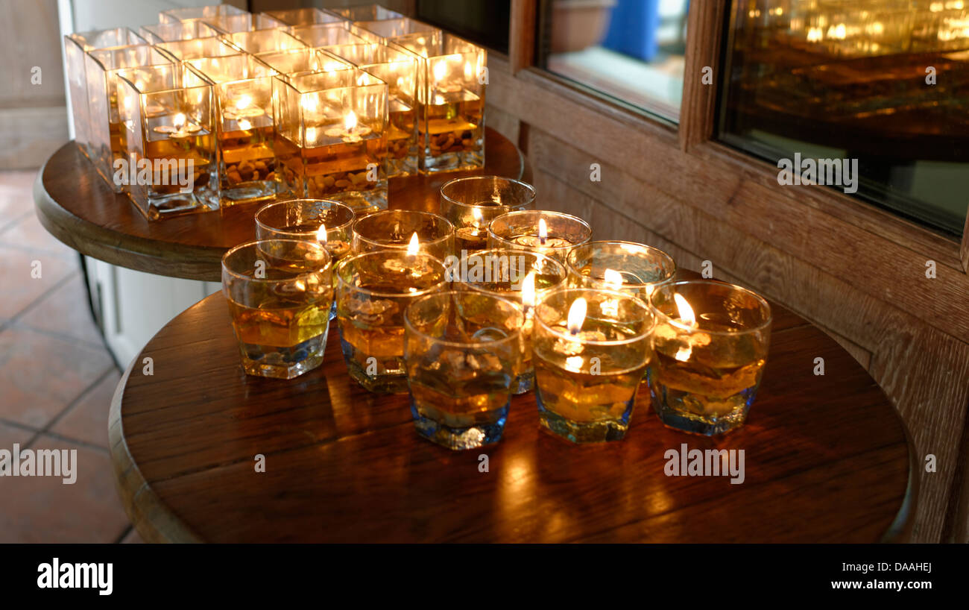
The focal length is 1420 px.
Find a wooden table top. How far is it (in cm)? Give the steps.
Position in the image: (528, 475)
Edge pixels: (115, 446), (911, 470)
Size in pixels = sqrt((911 - 115)^2 + (470 - 446)^2) = 796 px
True size: about 52.1 cm
Distance = focal length * true size / size in pixels = 1420 * 52.1 / 796 = 92.9 cm
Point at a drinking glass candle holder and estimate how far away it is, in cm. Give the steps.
Position in the image: (462, 365)
Edge pixels: (458, 448), (464, 291)
Size in pixels = sqrt((464 - 458)^2 + (448 - 291)^2) = 157 px
True size: about 10.3 cm
Distance = focal length * true size / size in pixels = 1420 * 10.3 / 157 = 93.2 cm
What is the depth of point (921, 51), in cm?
123.5
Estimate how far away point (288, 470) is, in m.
0.917
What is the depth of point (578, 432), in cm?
94.7
